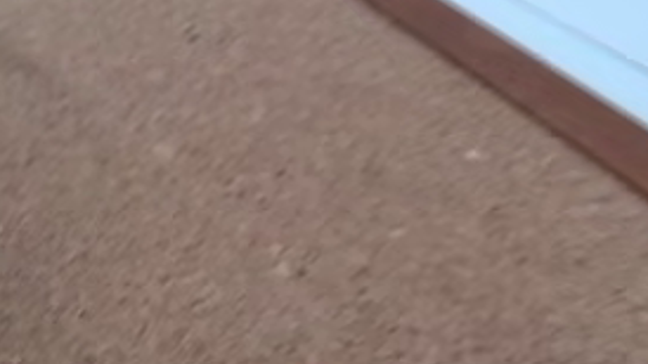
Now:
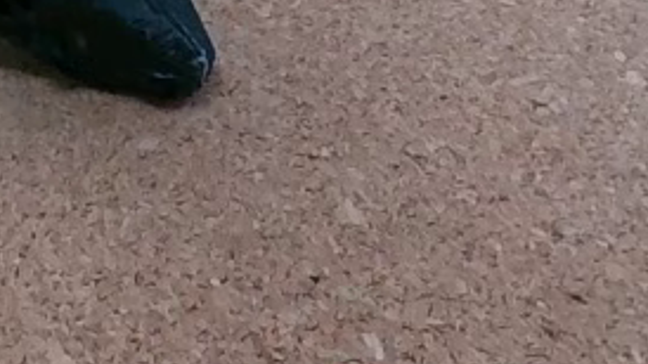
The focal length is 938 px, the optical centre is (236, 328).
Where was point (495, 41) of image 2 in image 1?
[178, 242]
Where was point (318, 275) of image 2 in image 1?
out of view
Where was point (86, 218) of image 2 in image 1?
out of view
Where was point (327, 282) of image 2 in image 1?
out of view
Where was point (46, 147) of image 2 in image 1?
out of view
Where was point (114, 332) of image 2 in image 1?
out of view
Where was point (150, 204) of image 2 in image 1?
out of view
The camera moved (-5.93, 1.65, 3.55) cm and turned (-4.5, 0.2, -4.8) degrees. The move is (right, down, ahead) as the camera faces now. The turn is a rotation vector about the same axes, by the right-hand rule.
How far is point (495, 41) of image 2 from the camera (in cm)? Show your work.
Same point in image 1: (178, 242)
Lens distortion: small
Without the rotation = (178, 242) rotated by (4.5, -0.2, 4.8) degrees = (185, 162)
Shift in x = 185 - 495 = -310 px
Pixels from centre = 185 - 236 = -51 px
Depth = (focal length * move right - pixels from centre * move ahead) / shift = (938 * (-5.93) - (-51) * 3.55) / (-310) = (-5562.34 - (-181.05)) / (-310) = -5381.29 / (-310) = 17.4 cm
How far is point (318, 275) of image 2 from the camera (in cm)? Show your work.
Same point in image 1: out of view, so can't triangulate
Depth ~ 13.5 cm
